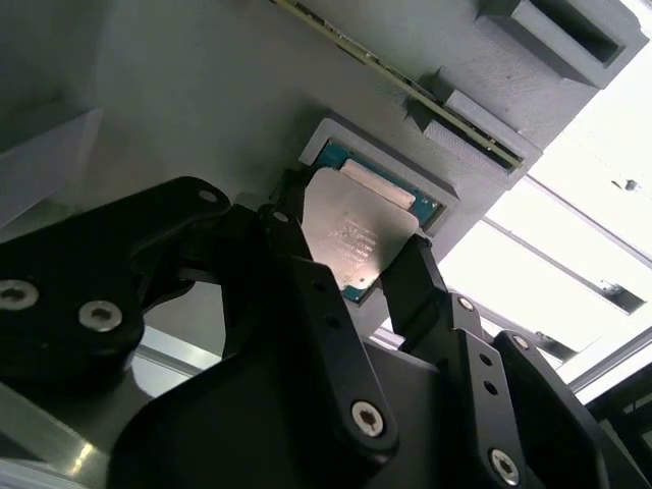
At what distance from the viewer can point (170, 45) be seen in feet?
0.425

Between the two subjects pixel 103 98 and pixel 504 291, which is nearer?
pixel 103 98

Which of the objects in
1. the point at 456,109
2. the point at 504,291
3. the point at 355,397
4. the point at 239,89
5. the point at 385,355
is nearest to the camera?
the point at 355,397

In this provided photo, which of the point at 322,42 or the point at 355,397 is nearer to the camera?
the point at 355,397

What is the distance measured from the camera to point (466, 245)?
173mm

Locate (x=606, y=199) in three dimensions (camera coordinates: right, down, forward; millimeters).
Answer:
(115, -18, 162)

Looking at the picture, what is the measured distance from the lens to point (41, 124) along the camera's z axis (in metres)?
0.121

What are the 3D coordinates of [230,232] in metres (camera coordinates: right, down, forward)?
(-0.025, -0.003, 0.107)

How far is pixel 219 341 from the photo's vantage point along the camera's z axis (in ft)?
0.656

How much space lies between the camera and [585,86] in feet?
0.431

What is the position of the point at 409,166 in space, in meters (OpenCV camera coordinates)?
(0.029, -0.026, 0.140)

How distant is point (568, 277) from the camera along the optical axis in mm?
182

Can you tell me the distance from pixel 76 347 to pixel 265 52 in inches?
4.24

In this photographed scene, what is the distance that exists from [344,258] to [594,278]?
0.121 m

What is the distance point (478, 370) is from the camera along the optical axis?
8.7 centimetres

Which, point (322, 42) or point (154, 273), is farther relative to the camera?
point (322, 42)

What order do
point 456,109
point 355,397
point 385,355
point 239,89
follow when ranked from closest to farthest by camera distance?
point 355,397 → point 385,355 → point 456,109 → point 239,89

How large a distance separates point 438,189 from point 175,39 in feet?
0.331

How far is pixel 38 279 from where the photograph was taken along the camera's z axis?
6.2 centimetres

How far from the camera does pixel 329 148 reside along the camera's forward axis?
0.135 metres

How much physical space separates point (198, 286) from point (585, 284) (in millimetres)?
178

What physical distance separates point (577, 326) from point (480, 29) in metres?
0.150

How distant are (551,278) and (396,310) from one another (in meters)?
0.091
